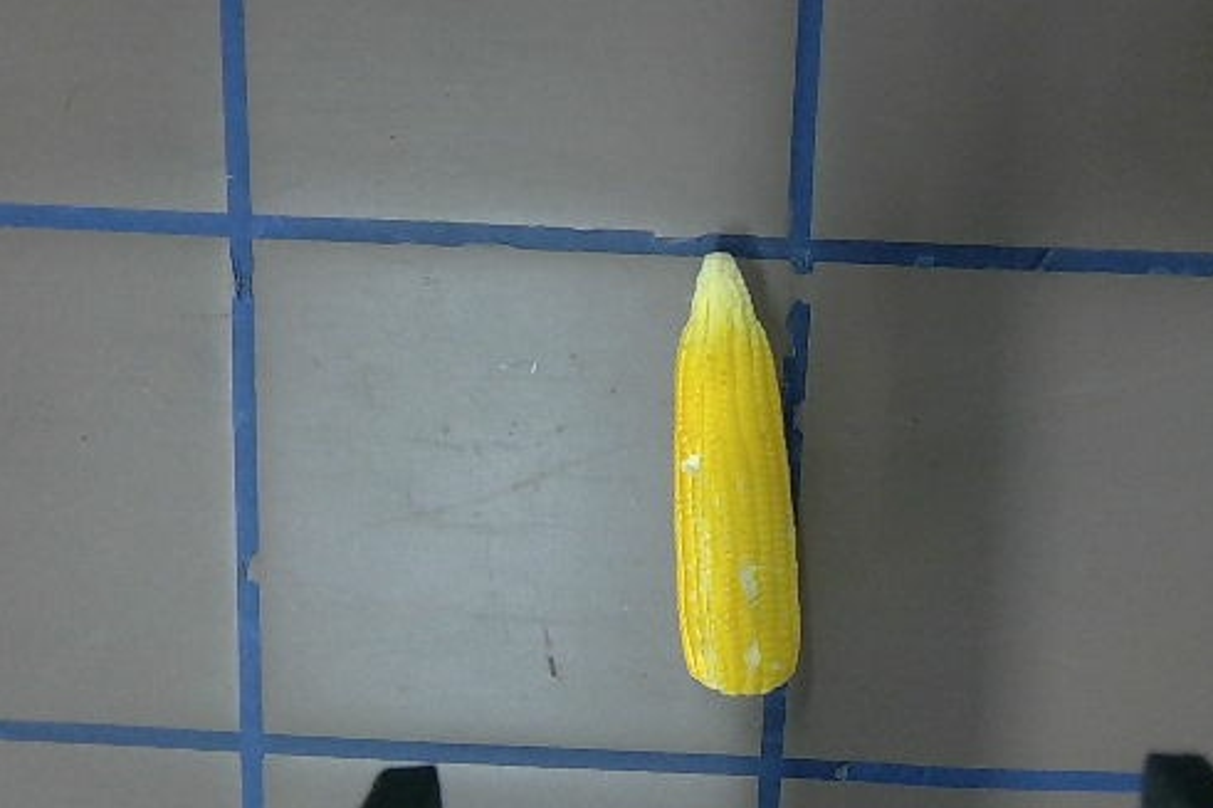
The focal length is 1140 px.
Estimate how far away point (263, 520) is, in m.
0.511
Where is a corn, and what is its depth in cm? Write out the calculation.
Pixel: (732, 478)
Edge pixels: (718, 253), (743, 692)
Apparent size = sqrt((743 - 718)**2 + (692 - 253)**2) = 440 px
Real size ~ 18.1 cm
Distance from the camera = focal length * real size / apparent size = 1140 * 18.1 / 440 = 46.9 cm
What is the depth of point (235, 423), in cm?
50.3
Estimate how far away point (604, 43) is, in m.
0.472
